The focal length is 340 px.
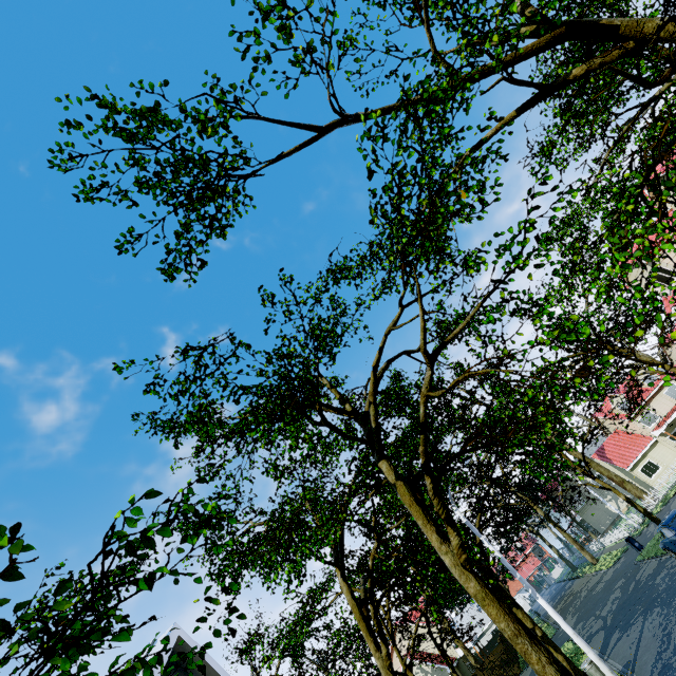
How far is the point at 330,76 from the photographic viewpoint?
22.3 ft

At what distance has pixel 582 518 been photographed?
5238 cm

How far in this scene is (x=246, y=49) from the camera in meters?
6.58

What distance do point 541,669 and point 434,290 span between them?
7.85 meters

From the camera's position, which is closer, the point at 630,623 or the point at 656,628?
the point at 656,628

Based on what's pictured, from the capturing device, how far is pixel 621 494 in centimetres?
2266

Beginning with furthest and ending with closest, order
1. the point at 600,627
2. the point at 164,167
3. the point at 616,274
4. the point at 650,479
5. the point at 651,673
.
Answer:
the point at 650,479 → the point at 600,627 → the point at 651,673 → the point at 164,167 → the point at 616,274

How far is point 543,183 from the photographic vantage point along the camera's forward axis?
552 centimetres

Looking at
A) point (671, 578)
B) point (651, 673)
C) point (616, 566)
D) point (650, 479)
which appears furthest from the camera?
point (650, 479)

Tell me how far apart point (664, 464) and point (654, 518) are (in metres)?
25.1

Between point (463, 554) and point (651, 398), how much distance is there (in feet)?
165

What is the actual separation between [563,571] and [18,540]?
87.9 meters

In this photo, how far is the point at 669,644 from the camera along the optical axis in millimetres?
11711

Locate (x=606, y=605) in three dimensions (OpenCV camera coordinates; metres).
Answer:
(17.48, 17.42, 21.98)

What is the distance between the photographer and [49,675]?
1.41 m

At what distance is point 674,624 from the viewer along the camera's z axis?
12461 mm

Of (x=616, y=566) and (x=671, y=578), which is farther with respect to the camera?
(x=616, y=566)

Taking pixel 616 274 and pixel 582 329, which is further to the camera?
pixel 616 274

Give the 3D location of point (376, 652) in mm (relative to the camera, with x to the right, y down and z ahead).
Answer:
(1430, 11657, 12539)

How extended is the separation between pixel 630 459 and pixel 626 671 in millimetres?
35874

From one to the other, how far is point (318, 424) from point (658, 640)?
15.4 m

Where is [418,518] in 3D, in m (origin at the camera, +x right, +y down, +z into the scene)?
(1.99, 4.45, 8.34)

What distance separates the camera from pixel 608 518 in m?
51.2
